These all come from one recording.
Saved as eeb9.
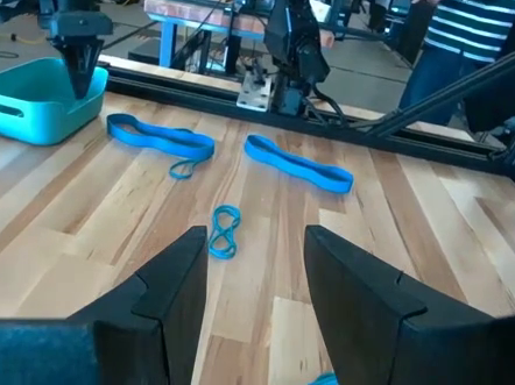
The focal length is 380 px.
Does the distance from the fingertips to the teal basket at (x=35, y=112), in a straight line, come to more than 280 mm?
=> yes
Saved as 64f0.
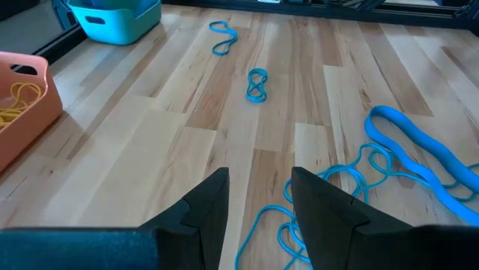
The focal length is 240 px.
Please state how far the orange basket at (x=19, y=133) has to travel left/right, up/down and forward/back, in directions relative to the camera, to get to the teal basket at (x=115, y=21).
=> right 22 mm, then up 173 mm, then forward 136 mm
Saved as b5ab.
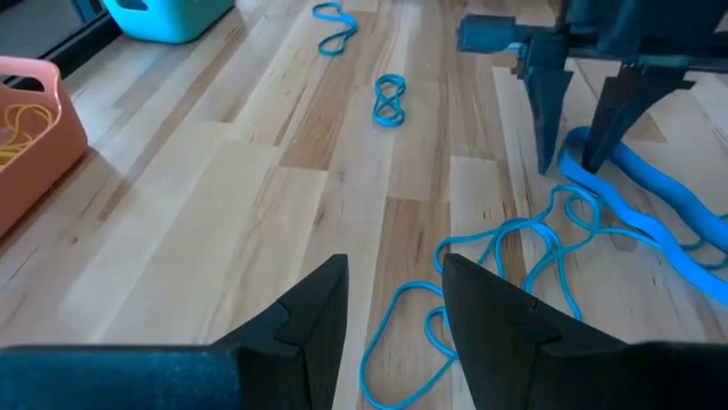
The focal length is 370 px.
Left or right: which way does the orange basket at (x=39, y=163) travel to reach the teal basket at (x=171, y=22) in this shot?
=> right
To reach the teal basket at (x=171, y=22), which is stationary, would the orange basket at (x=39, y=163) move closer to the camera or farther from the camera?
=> farther
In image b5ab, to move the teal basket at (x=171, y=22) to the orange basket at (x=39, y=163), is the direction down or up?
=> down
